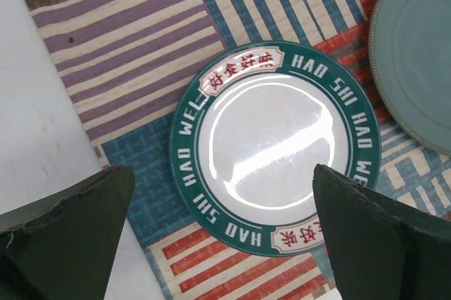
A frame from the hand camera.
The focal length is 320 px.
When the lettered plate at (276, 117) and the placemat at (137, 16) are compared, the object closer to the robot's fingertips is the lettered plate.
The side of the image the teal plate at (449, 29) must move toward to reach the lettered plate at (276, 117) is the left.
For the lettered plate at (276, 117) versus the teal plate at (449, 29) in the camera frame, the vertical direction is down.
